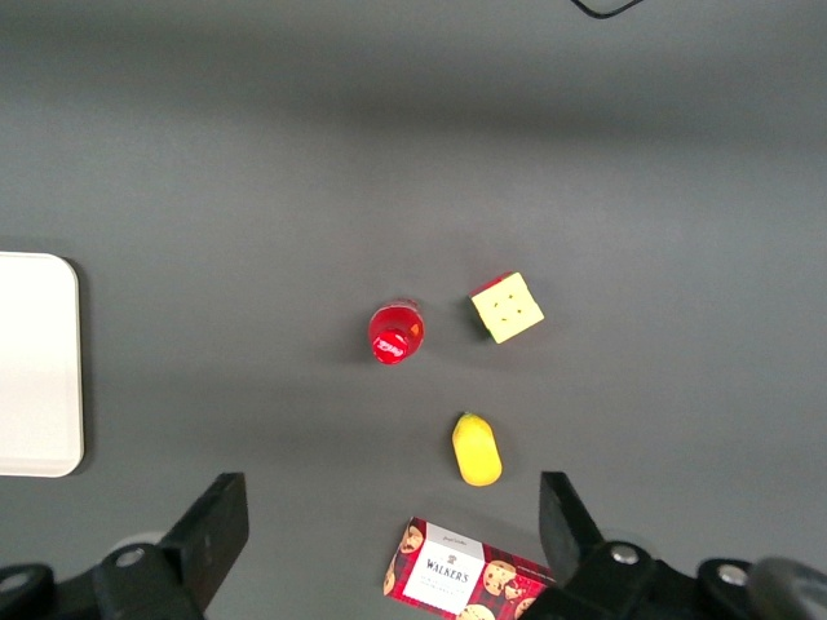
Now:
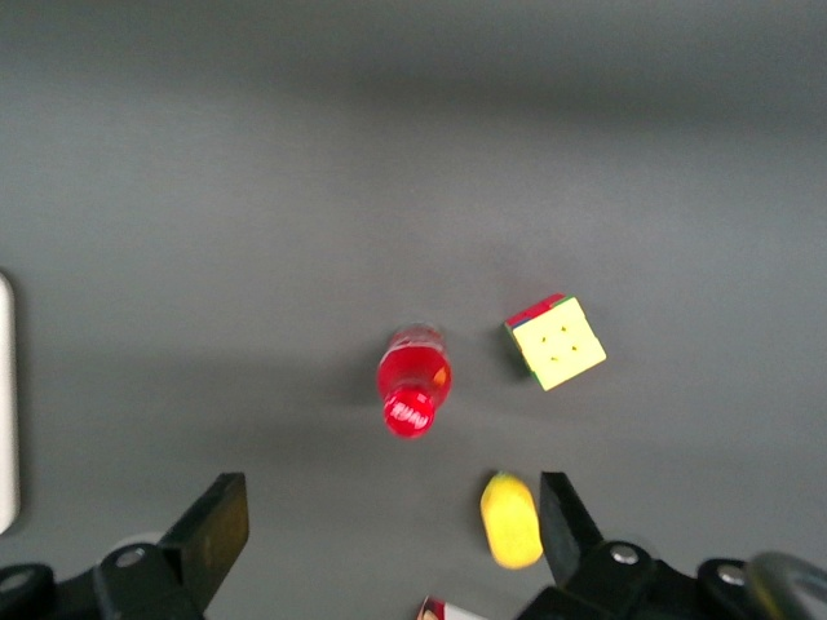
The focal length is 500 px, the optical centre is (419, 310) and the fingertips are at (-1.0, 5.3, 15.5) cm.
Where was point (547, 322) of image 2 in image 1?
[498, 291]
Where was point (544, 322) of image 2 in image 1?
[496, 291]
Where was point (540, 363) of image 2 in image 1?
[493, 323]
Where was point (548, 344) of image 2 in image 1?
[499, 308]
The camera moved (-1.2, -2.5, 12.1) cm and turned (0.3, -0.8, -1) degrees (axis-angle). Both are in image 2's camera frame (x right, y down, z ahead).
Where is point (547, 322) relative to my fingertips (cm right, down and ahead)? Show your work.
In image 1: (498, 291)
Lens distortion: small
Corrected for the turn = (498, 291) rotated by (-0.3, 0.8, 1) degrees = (505, 295)
Parallax in x = 505 − 547 = -42 px
Pixels from centre = 505 − 419 = 86 px
Depth = (focal length × move right − pixels from centre × move ahead) ÷ parallax = (500 × (-1.2) − 86 × 12.1) ÷ (-42) = (-600 − 1040.6) ÷ (-42) = -1640.6 ÷ (-42) = 39.1 cm
Right of the camera = (x − centre x) × depth ÷ focal length = (547 − 419) × 39.1 ÷ 500 = 10.0 cm
Down from the camera = (y − centre y) × depth ÷ focal length = (322 − 310) × 39.1 ÷ 500 = 0.9 cm
From the fingertips = (right, down, depth) − fingertips = (10.0, 0.9, 39.1) − (-1.0, 5.3, 15.5) = (11.0, -4.4, 23.6) cm
Between the fingers? no
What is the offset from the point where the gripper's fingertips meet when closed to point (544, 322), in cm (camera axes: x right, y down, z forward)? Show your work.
In image 1: (496, 291)
Lens distortion: small
Corrected for the turn = (496, 291) rotated by (-0.3, 0.8, 1) degrees = (503, 295)
Parallax in x = 503 − 544 = -41 px
Pixels from centre = 503 − 419 = 84 px
Depth = (focal length × move right − pixels from centre × move ahead) ÷ parallax = (500 × (-1.2) − 84 × 12.1) ÷ (-41) = (-600 − 1016.4) ÷ (-41) = -1616.4 ÷ (-41) = 39.4 cm
Right of the camera = (x − centre x) × depth ÷ focal length = (544 − 419) × 39.4 ÷ 500 = 9.8 cm
Down from the camera = (y − centre y) × depth ÷ focal length = (322 − 310) × 39.4 ÷ 500 = 0.9 cm
From the fingertips = (right, down, depth) − fingertips = (9.8, 0.9, 39.4) − (-1.0, 5.3, 15.5) = (10.8, -4.4, 23.9) cm
Between the fingers? no
